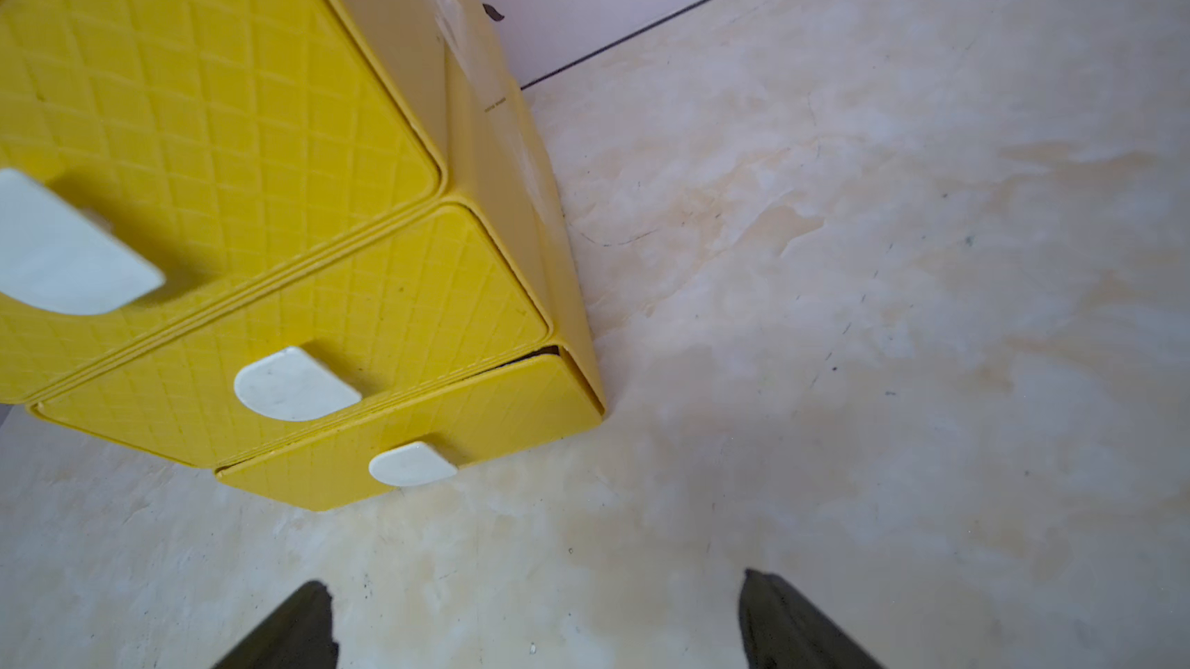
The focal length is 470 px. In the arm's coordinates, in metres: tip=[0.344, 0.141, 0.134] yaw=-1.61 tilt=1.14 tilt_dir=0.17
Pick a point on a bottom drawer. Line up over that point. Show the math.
Bottom drawer: at (430, 412)
Going straight down, the gripper lands at: (670, 652)
Offset right in the image ≈ -0.077 m
Offset up in the image ≈ 0.081 m
Image right, in the arm's axes = (cos(yaw), sin(yaw)) = (cos(-1.61), sin(-1.61)) = (-0.039, -0.999)
Image up, in the arm's axes = (-sin(yaw), cos(yaw)) = (0.999, -0.039)
Move = offset right · image right + offset up · image up = -0.077 · (-0.039, -0.999) + 0.081 · (0.999, -0.039) = (0.084, 0.074) m
Goal = tip + move = (0.344, 0.141) + (0.084, 0.074) = (0.428, 0.215) m
Length of the move = √(0.084² + 0.074²) = 0.112 m
Lined up before moving (within 0.02 m)? 0.112 ≥ 0.02, so no
